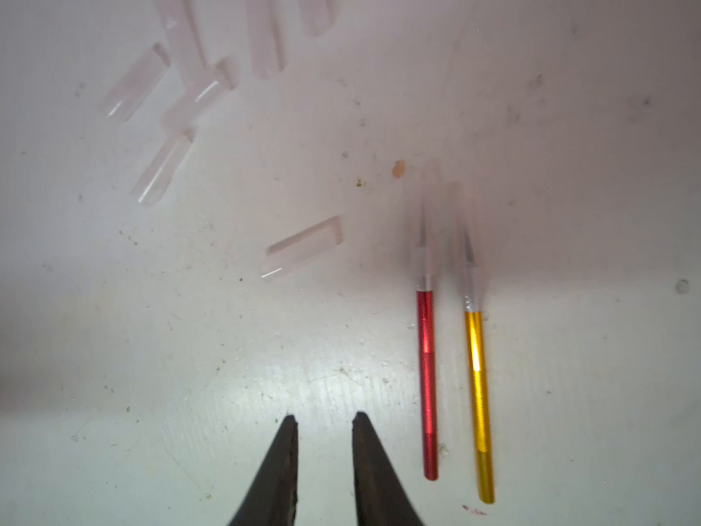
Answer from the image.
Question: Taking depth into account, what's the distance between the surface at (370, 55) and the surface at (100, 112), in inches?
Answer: 6.1in

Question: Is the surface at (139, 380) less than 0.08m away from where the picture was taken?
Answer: No

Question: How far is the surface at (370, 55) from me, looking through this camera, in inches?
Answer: 5.4in

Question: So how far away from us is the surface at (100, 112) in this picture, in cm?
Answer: 15.8cm

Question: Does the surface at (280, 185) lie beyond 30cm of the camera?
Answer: No

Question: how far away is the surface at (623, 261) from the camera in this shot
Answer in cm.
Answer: 13.9cm

